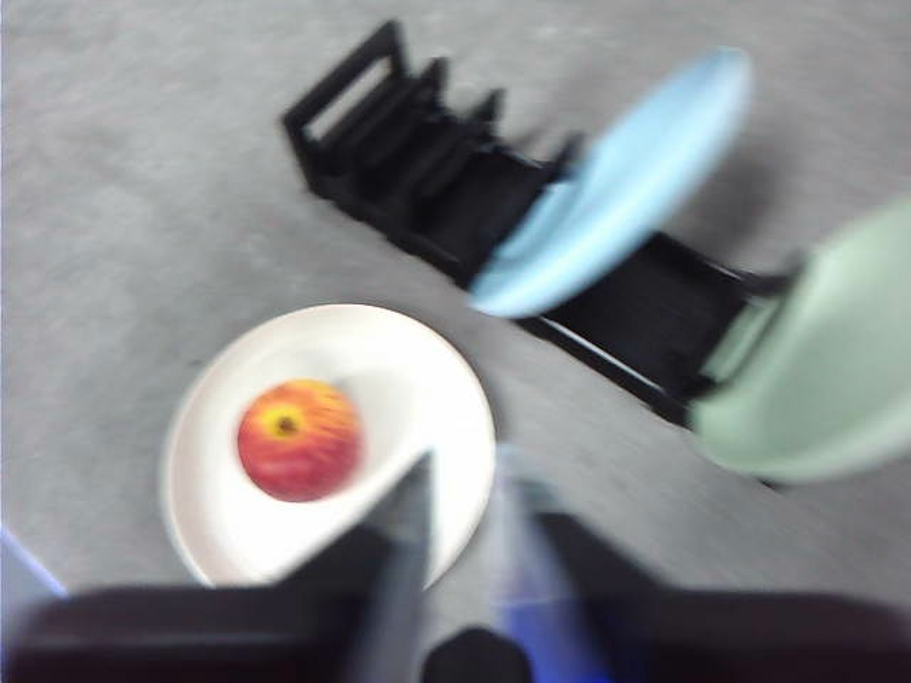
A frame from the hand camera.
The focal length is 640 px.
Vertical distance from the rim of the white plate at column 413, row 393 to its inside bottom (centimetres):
2.5
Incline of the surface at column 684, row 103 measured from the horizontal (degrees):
51
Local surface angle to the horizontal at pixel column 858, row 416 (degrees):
78
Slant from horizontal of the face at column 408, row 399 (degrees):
13
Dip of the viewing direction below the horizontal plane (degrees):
67
